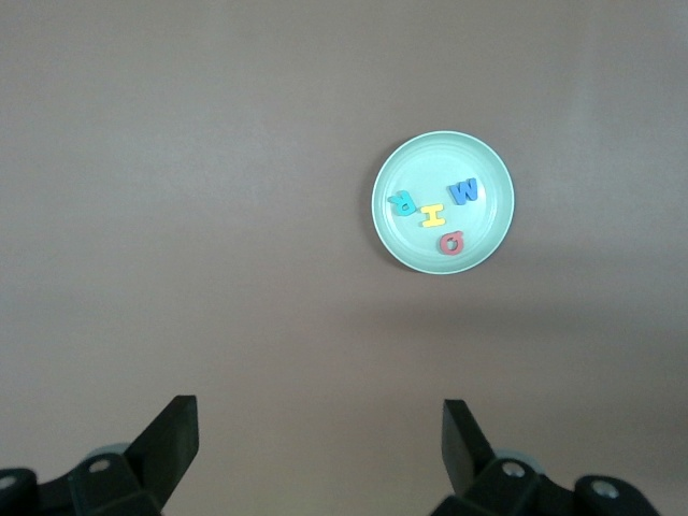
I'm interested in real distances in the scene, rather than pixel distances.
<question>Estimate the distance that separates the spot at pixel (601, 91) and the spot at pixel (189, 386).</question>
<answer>74.7 cm</answer>
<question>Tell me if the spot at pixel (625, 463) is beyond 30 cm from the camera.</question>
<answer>yes</answer>
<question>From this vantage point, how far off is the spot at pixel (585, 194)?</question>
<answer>60.7 cm</answer>
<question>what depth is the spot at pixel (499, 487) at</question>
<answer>9.8 cm</answer>
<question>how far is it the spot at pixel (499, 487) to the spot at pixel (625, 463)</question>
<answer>75.4 cm</answer>
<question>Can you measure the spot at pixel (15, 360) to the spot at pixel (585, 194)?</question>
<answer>89.2 cm</answer>
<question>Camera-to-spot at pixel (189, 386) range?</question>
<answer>64.1 cm</answer>
